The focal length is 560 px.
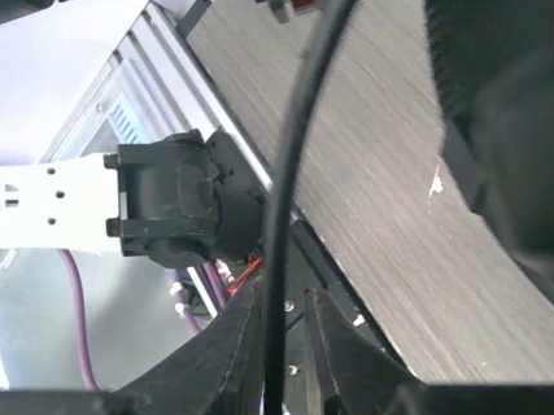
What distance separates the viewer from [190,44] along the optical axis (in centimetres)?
61.0

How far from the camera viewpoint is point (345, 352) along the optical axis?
0.095 metres

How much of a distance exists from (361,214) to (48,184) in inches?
9.03

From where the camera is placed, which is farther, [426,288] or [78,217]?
[426,288]

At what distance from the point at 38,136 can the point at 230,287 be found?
0.372 metres

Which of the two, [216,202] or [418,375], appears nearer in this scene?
[418,375]

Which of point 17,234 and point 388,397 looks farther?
point 17,234

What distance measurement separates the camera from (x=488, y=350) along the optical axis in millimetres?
368

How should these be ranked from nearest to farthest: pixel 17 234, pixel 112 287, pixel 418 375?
pixel 17 234, pixel 418 375, pixel 112 287

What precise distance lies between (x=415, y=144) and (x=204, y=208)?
0.166 meters

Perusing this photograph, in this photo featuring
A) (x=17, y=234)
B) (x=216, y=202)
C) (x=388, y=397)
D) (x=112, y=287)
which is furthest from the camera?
(x=112, y=287)

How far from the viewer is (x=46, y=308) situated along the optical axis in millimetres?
694

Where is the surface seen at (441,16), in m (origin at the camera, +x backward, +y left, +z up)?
(-0.137, -0.040, 0.047)

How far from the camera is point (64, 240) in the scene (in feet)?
1.237

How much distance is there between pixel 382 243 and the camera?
429mm

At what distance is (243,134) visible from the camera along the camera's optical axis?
53.5cm

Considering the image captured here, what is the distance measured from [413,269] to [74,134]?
1.588 feet

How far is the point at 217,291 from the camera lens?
526 mm

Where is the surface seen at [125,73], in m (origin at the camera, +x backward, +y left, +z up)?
(-0.664, 0.176, 0.155)

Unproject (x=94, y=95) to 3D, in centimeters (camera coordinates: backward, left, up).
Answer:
(-69.7, 22.3, 13.6)

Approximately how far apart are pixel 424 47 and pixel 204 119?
233 mm

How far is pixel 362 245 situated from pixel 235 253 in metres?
0.109

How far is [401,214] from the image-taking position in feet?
1.387
